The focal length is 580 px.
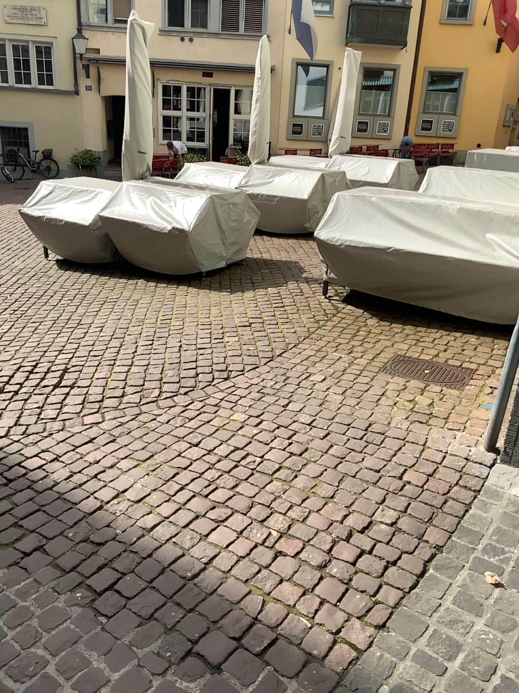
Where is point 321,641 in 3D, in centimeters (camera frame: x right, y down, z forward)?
(20, 98, 187)

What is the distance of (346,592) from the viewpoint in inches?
81.1

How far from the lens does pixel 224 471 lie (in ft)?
9.28

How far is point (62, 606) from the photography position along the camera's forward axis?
2025mm

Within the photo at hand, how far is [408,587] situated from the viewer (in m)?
2.09

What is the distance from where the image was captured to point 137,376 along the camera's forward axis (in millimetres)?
3971

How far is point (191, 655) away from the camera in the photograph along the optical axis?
182 centimetres

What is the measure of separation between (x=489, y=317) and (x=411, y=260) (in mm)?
736

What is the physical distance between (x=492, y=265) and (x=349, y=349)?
1.17 meters

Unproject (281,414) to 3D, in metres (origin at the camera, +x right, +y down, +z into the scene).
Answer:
(0.13, 0.44, 3.40)

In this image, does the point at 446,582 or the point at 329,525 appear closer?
the point at 446,582

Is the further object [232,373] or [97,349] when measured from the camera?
[97,349]

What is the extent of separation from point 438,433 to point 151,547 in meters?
1.66

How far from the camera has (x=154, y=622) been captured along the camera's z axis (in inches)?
76.5

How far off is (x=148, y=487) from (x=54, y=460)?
23.5 inches

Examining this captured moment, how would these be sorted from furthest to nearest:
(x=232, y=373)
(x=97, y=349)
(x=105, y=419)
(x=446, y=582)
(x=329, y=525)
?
(x=97, y=349), (x=232, y=373), (x=105, y=419), (x=329, y=525), (x=446, y=582)

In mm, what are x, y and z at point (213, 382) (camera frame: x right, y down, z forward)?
(-301, 287, 3861)

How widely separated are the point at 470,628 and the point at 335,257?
133 inches

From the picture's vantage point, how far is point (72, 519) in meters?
2.48

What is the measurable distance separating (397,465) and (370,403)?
70 centimetres

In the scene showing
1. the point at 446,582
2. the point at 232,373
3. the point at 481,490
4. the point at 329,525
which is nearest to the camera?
the point at 446,582

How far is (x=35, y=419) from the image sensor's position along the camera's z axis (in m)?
3.39

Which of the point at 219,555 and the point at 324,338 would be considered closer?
the point at 219,555
